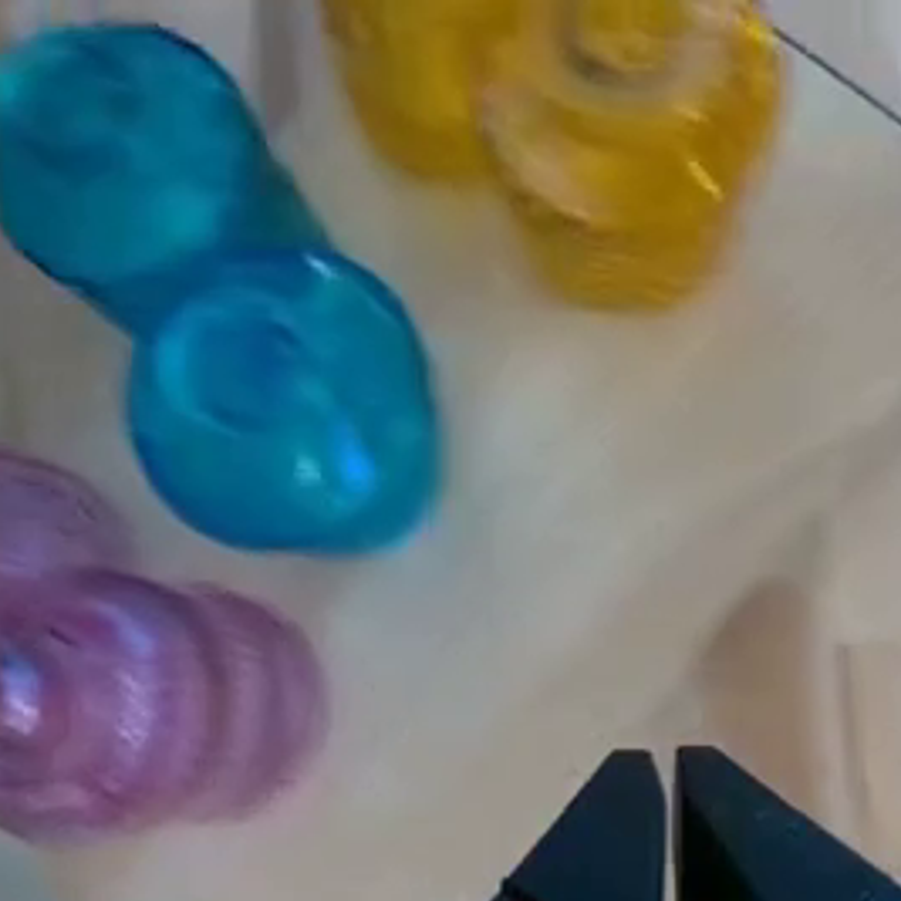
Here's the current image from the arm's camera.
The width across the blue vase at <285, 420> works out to 0.065 meters.
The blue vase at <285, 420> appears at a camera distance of 0.232 meters.
